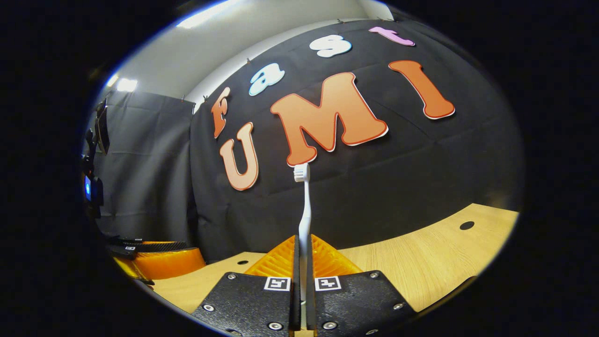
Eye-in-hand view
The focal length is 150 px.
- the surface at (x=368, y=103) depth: 0.387 metres
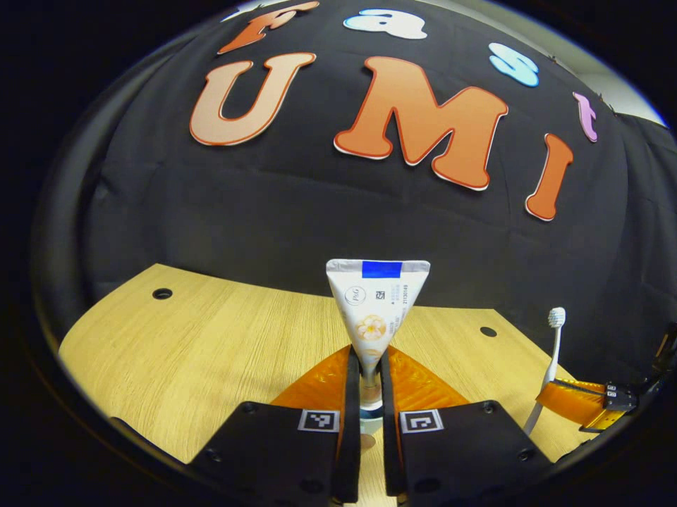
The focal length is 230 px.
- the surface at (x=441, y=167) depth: 0.452 metres
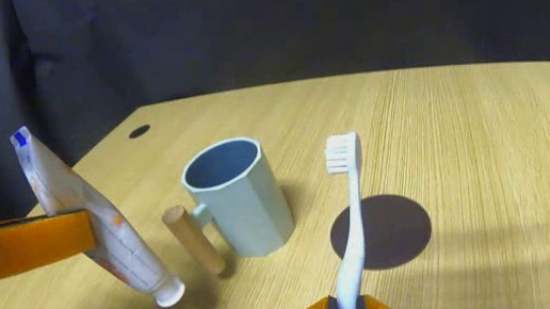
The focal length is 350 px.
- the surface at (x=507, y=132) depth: 0.297 metres
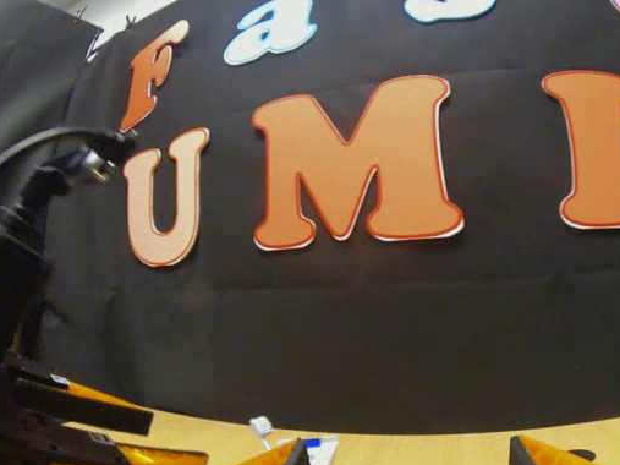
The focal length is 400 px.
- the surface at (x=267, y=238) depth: 0.694 metres
